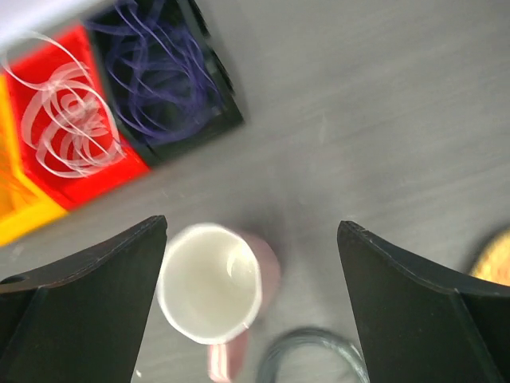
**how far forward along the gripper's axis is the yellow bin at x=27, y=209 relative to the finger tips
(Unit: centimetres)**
13.5 cm

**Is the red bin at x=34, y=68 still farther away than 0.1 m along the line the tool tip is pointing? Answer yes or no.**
Yes

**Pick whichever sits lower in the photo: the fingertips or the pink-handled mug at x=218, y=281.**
The pink-handled mug at x=218, y=281

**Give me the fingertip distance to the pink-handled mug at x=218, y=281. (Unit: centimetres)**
14.4 cm

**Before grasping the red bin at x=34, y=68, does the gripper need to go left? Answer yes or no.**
Yes

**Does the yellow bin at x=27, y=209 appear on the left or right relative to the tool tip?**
Left

